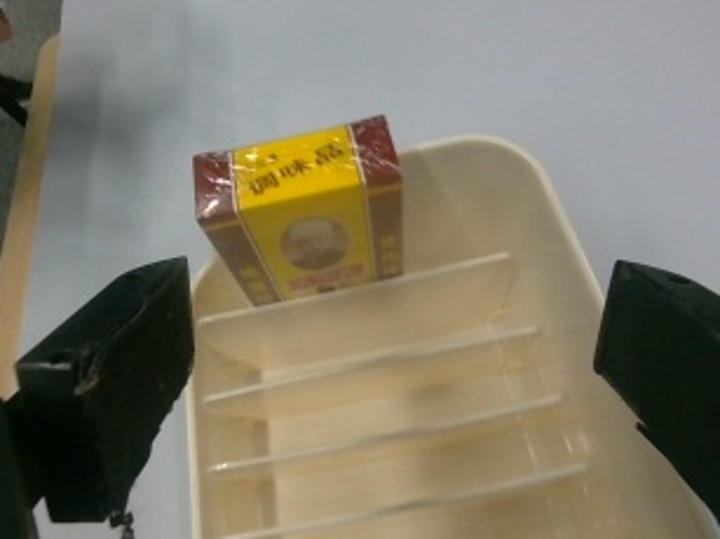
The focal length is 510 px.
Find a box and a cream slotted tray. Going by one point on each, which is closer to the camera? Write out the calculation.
Box: pixel (299, 195), depth ≈ 14.2 cm
Cream slotted tray: pixel (423, 397), depth ≈ 23.4 cm
Compare the depths: 14.2 < 23.4
Closer to the camera: box
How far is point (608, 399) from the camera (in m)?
0.15
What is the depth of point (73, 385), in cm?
6.1
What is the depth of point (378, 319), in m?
0.21
